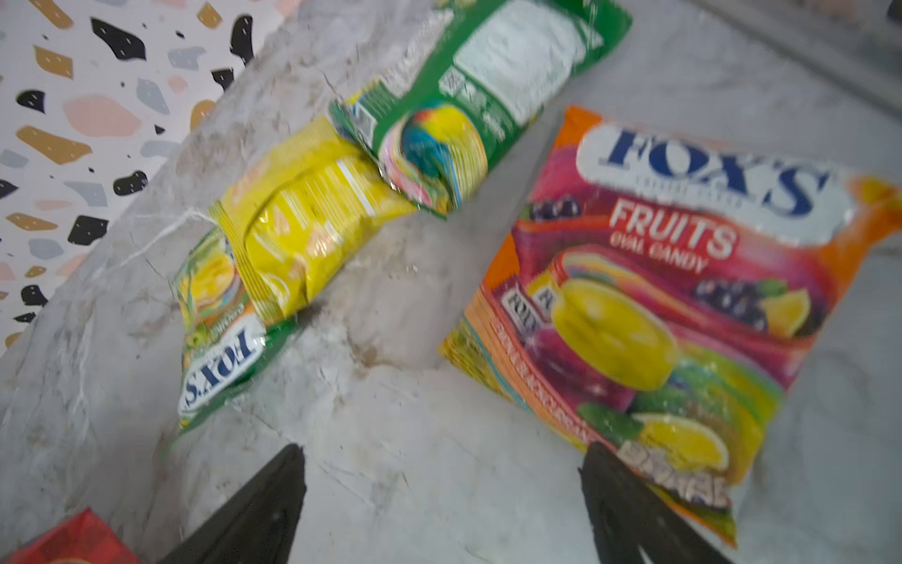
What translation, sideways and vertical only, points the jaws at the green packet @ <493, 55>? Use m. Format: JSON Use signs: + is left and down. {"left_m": -0.027, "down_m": -0.115}
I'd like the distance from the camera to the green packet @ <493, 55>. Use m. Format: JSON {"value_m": 0.182}
